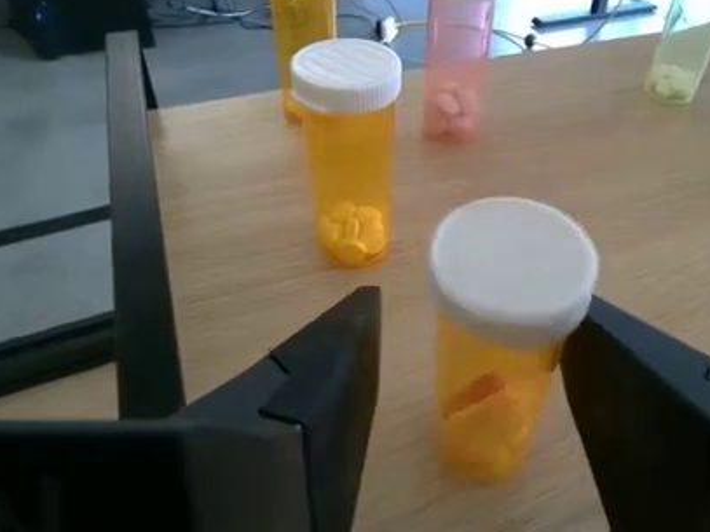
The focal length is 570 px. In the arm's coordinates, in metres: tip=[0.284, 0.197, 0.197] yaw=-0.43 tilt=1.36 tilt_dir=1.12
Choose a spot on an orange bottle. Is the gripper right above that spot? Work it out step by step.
Orange bottle: at (506, 341)
Where the gripper would land: (466, 322)
Error right in the image ≈ 0.002 m
Error up in the image ≈ -0.020 m
Image right, in the arm's axes = (cos(yaw), sin(yaw)) = (cos(-0.43), sin(-0.43)) = (0.909, -0.417)
Image up, in the arm's axes = (-sin(yaw), cos(yaw)) = (0.417, 0.909)
Move = error right · image right + error up · image up = 0.002 · (0.909, -0.417) + (-0.020) · (0.417, 0.909) = (-0.007, -0.019) m
Target = tip + move = (0.284, 0.197) + (-0.007, -0.019) = (0.277, 0.178) m
Length of the move = √((-0.007)² + (-0.019)²) = 0.02025 m
Lined up (within 0.02 m)? 0.02025 ≥ 0.02, so no
